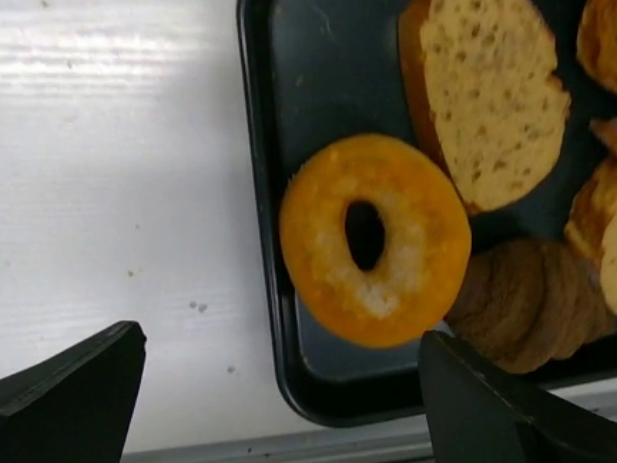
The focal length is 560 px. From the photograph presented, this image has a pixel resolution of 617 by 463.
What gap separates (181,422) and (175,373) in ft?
0.100

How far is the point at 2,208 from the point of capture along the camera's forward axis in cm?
25.7

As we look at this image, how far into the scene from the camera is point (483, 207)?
27.8 cm

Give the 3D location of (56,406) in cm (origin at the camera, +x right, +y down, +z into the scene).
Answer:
(-4.4, 3.1, 9.4)

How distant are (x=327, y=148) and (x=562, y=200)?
0.143m

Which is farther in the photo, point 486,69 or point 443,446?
point 486,69

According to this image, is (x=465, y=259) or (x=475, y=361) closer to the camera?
(x=475, y=361)

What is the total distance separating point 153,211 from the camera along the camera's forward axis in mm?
271

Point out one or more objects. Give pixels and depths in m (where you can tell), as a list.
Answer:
- golden ring bagel [375, 238]
- dark brown croissant [526, 305]: 0.270 m

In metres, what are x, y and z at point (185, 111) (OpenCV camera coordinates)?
(-0.057, -0.055, 0.263)

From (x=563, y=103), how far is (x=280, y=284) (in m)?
0.160

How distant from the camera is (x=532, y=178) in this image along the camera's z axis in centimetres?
27.9

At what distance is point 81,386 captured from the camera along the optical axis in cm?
10.6

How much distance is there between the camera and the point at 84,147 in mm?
258

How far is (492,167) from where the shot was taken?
27.4 cm

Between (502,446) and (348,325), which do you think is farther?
(348,325)

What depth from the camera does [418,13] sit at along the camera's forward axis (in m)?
0.256

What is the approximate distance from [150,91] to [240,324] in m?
0.123
